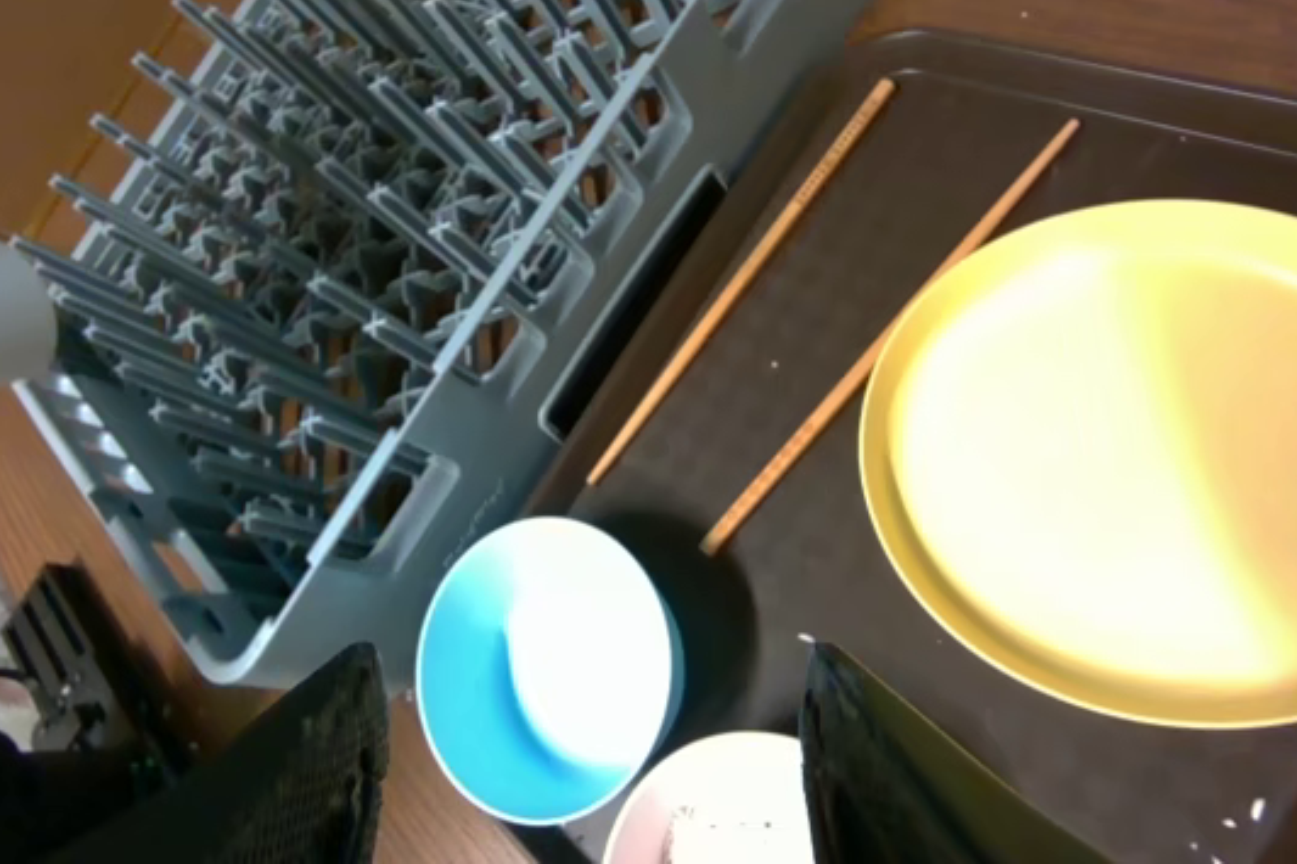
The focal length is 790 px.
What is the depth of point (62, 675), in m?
0.51
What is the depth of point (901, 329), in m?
0.32
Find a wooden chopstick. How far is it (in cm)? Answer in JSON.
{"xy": [831, 405], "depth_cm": 33.9}
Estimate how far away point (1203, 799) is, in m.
0.25
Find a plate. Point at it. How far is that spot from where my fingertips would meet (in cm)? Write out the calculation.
Where the fingertips would meet: at (582, 712), depth ≈ 9.5 cm
Plate: at (1118, 405), depth ≈ 29.0 cm
Ahead = object depth - fingertip depth = 29.0 - 9.5 = 19.5 cm
Right of the fingertips ≈ 19.8 cm
Down from the fingertips ≈ -4.1 cm
Straight-line distance = √(ahead² + right² + down²) = √(19.5² + 19.8² + (-4.1)²) = 28.1 cm
